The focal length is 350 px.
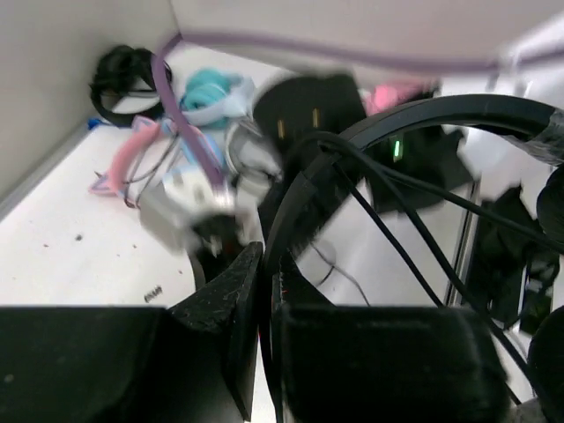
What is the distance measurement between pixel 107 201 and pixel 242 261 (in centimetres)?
55.3

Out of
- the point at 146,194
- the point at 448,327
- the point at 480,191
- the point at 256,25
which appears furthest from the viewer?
the point at 256,25

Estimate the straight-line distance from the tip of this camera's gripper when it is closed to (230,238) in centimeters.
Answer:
6.2

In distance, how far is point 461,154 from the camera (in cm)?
23.6

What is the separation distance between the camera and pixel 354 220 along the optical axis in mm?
559

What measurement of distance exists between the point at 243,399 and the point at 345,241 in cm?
47.7

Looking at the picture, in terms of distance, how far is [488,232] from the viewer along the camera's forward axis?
51.6 cm

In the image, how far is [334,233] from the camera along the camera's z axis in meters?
0.548

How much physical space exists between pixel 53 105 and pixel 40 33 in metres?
0.121

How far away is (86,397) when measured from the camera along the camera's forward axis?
2.9 centimetres

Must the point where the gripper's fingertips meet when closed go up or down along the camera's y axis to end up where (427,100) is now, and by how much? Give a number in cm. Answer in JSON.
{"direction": "up", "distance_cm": 5.1}

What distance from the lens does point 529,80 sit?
0.215 m

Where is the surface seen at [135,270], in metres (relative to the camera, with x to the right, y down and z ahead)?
(-0.222, 0.084, 0.522)

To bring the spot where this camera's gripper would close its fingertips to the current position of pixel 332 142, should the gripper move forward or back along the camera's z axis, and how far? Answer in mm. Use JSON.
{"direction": "back", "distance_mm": 43}

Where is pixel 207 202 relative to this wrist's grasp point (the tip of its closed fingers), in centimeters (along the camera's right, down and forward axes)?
(-3.6, -2.4, 4.4)

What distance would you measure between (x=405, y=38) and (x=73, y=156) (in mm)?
651

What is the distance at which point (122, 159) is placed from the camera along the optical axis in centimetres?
60.7

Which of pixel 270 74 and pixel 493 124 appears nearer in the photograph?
pixel 493 124

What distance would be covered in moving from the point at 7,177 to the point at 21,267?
7.41 inches

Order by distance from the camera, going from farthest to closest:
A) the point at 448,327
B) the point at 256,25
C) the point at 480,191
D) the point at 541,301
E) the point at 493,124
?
1. the point at 256,25
2. the point at 480,191
3. the point at 541,301
4. the point at 493,124
5. the point at 448,327

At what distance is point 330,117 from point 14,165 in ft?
2.125

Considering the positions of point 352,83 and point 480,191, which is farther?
point 480,191

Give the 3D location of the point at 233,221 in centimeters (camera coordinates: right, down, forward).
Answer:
(-2.8, 0.4, 20.4)

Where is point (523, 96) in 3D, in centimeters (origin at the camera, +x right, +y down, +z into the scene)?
(15.2, -7.4, 21.6)

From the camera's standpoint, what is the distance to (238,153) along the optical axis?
24.93 inches

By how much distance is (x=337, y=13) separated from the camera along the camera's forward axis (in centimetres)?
64.0

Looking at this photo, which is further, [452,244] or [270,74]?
[270,74]
